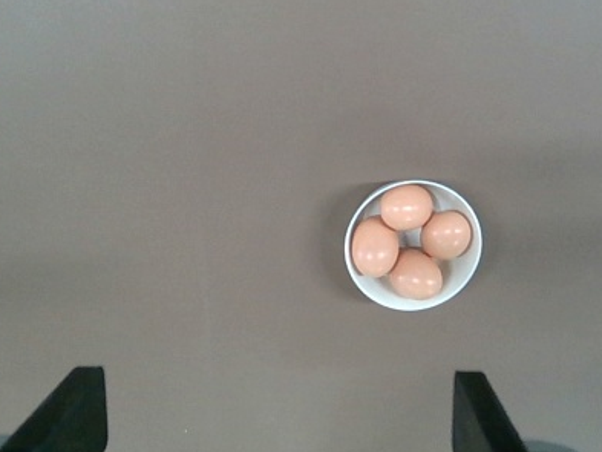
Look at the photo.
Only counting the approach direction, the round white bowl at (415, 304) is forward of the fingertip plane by 34.8 centimetres.
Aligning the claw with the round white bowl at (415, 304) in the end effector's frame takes 9.5 centimetres to the right and 10.1 centimetres down.
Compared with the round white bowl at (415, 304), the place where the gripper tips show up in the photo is lower.
